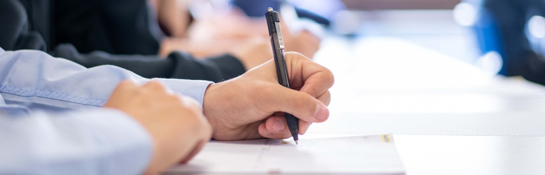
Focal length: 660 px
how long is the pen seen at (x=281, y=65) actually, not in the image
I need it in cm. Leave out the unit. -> 13.8
